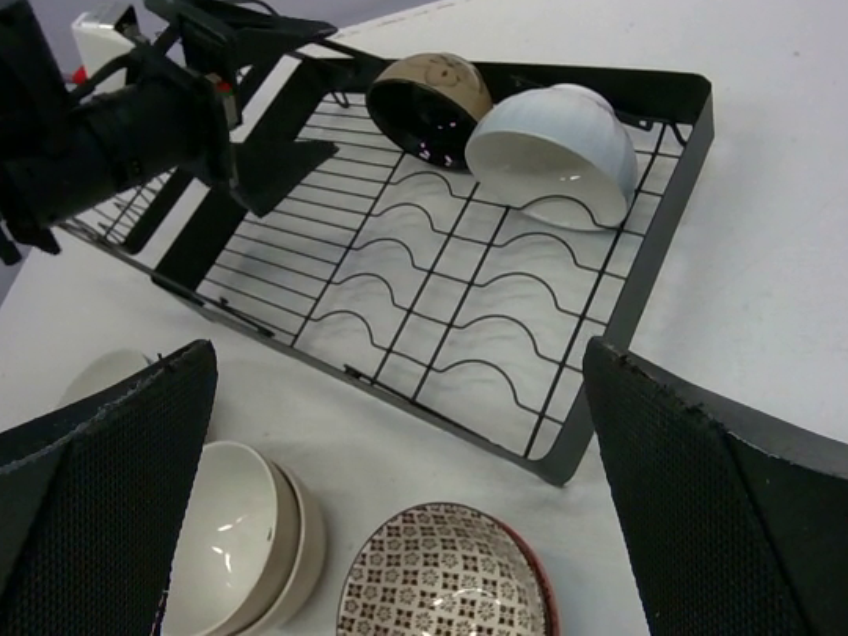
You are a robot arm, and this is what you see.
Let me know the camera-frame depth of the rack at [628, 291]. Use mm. 364
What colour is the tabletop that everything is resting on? The tabletop is white.
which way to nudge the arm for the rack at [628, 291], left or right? right
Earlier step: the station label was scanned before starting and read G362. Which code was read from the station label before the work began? The station label read G362.
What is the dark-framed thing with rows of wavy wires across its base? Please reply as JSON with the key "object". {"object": "dish rack"}
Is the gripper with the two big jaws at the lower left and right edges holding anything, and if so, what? Nothing, its jaws are empty
